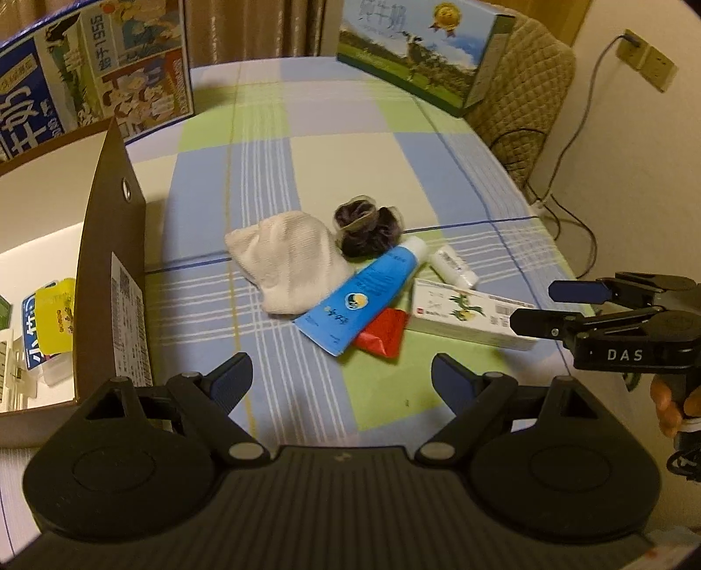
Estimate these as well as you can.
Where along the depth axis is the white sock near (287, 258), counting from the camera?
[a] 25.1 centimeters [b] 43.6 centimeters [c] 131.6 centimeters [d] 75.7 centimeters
[a] 25.1 centimeters

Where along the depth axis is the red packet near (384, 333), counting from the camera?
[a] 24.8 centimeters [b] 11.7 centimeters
[a] 24.8 centimeters

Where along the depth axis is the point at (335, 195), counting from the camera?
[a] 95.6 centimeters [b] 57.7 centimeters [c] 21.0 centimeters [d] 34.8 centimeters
[d] 34.8 centimeters

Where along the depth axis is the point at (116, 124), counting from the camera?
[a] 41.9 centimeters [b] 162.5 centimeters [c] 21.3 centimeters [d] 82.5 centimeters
[c] 21.3 centimeters

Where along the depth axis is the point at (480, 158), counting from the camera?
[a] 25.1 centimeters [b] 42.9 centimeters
[b] 42.9 centimeters

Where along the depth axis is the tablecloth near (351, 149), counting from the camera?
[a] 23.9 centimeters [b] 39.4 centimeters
[b] 39.4 centimeters

